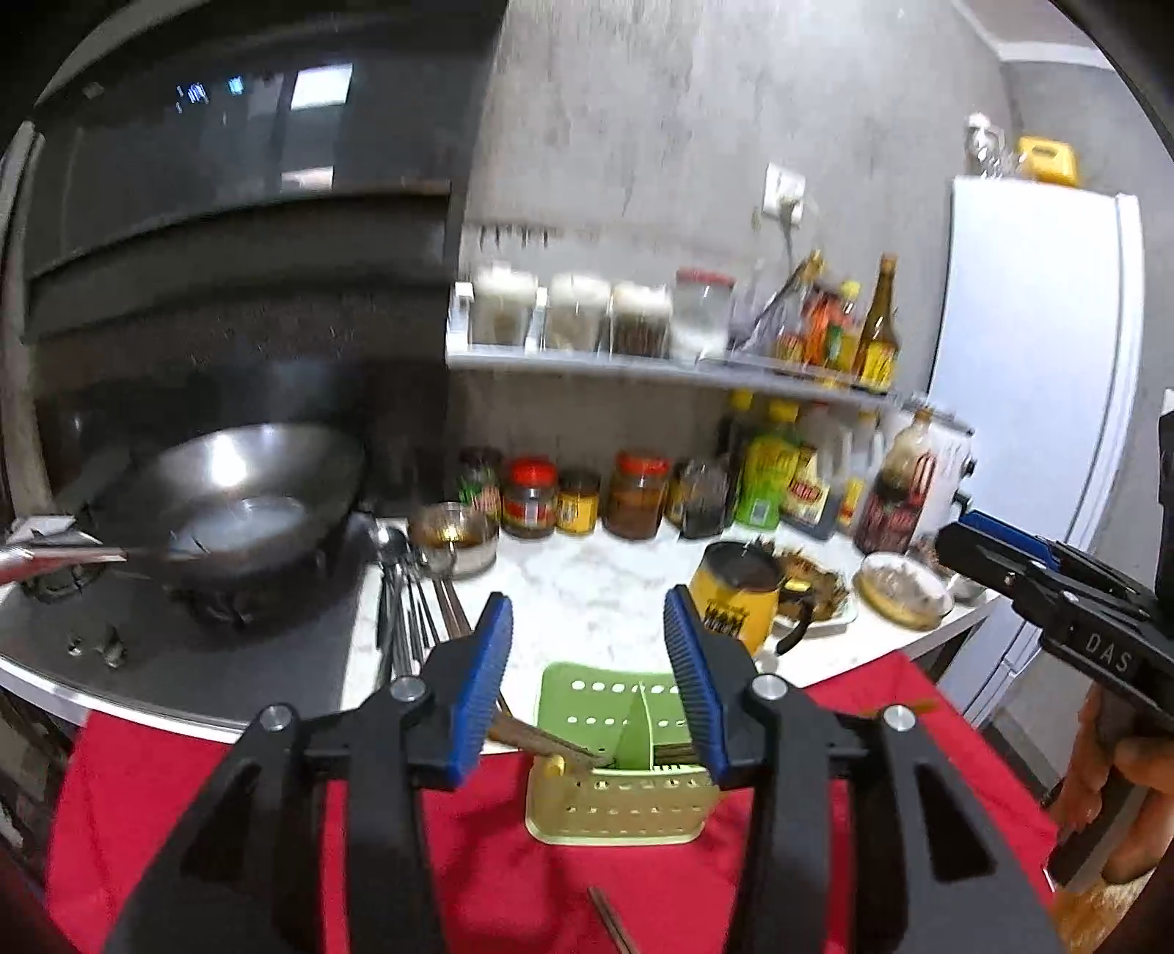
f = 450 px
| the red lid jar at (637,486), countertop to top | 13.5 centimeters |
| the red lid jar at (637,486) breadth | 8.9 centimeters |
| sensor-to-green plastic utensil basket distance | 30.3 centimeters |
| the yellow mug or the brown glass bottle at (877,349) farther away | The brown glass bottle |
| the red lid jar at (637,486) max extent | 14.0 centimeters |
